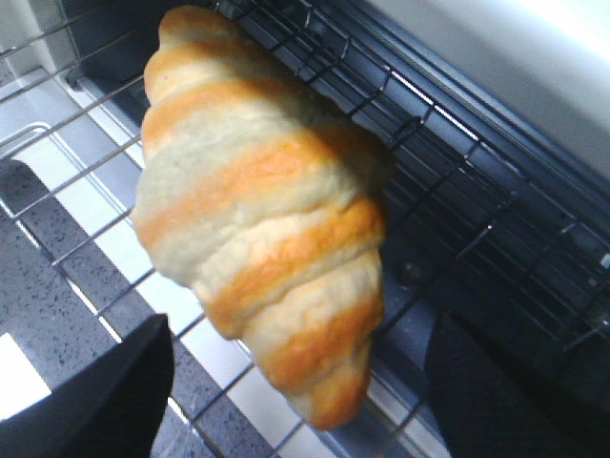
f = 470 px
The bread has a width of 68 mm.
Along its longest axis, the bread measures 106 mm.
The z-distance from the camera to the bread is 121 mm.
